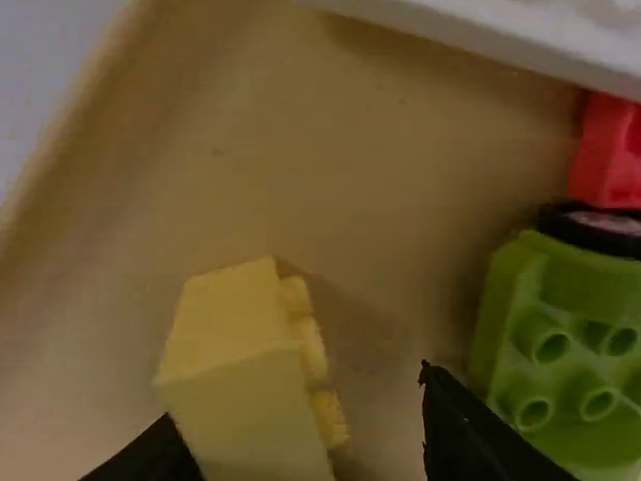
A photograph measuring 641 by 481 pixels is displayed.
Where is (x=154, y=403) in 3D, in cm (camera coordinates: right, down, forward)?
(-3.8, 3.8, 9.4)

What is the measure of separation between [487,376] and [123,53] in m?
0.09

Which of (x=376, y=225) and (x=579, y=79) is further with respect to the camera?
(x=376, y=225)

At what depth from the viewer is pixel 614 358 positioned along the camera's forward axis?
0.09m

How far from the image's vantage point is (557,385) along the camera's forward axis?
8.7cm

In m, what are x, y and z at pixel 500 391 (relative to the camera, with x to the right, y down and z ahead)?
(0.038, 0.032, 0.086)

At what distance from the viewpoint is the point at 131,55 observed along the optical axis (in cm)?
6.5

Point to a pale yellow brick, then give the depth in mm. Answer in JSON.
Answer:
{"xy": [239, 335], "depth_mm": 59}

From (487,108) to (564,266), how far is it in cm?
3.5

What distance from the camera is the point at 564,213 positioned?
89 millimetres

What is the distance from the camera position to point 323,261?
0.09 metres

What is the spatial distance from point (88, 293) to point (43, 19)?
4.9cm

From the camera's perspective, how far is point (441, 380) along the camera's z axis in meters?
0.08

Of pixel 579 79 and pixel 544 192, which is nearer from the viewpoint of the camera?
pixel 579 79

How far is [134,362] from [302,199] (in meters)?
0.05

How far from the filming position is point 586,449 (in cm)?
8.9

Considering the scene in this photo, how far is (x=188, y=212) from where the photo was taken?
80 millimetres

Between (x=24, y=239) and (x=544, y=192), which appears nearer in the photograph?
(x=24, y=239)
